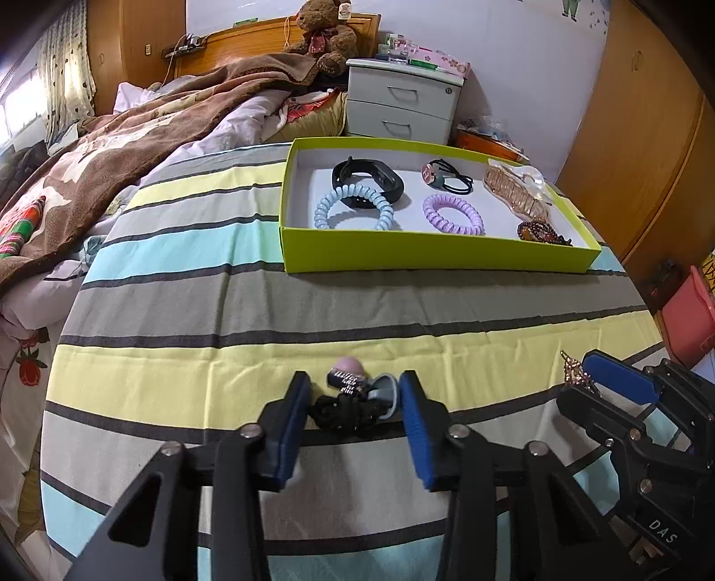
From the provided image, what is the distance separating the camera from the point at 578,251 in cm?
17.0

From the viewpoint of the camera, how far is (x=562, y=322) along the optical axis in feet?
0.53

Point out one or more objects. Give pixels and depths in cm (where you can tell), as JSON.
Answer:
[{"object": "blue coil tie", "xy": [352, 207]}, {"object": "pink bin", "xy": [688, 313]}, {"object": "white nightstand", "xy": [402, 103], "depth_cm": 74.3}, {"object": "black band", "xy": [367, 180]}, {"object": "brown blanket", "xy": [111, 148]}, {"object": "black hair tie", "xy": [447, 177]}]

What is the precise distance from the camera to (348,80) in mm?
724

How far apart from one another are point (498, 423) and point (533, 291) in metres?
0.11

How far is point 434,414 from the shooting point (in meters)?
0.09

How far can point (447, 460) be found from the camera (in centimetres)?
6.9

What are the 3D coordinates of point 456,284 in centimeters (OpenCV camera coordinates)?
(6.8, -1.5, 17.2)

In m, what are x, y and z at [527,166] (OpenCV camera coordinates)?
(0.189, -0.153, 0.226)

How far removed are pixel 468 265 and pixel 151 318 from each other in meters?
0.21

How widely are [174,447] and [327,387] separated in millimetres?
77

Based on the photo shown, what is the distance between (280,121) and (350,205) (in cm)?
66.8

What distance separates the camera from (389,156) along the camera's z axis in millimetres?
246

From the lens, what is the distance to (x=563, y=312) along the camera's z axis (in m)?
0.17

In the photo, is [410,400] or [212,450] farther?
[410,400]

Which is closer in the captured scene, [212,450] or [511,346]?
[212,450]

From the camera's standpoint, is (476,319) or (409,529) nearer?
(409,529)

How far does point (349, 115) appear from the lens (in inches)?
32.96
